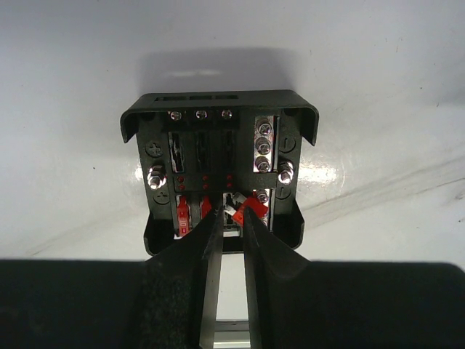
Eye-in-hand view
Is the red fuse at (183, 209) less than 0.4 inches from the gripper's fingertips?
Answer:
No
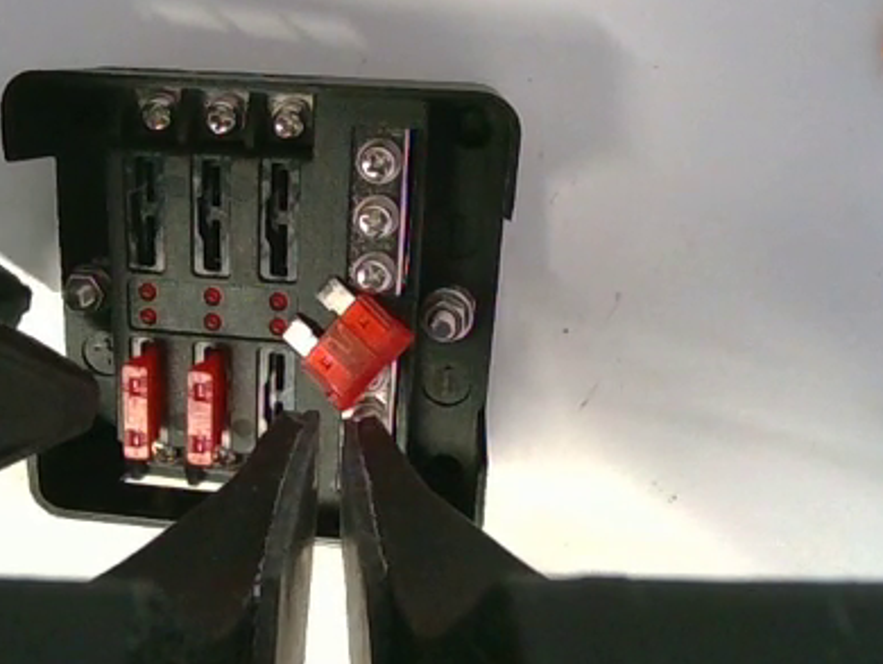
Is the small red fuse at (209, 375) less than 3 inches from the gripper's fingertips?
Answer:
Yes
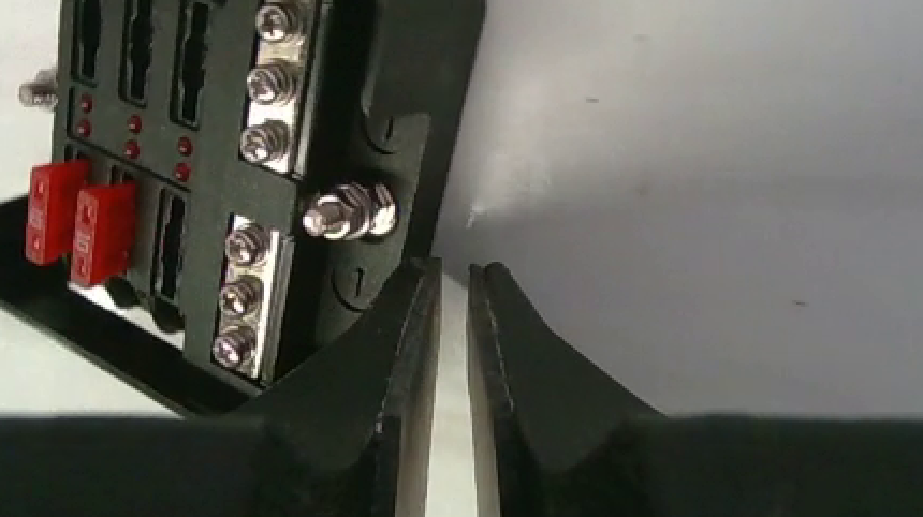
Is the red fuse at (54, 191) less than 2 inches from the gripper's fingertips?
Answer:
No
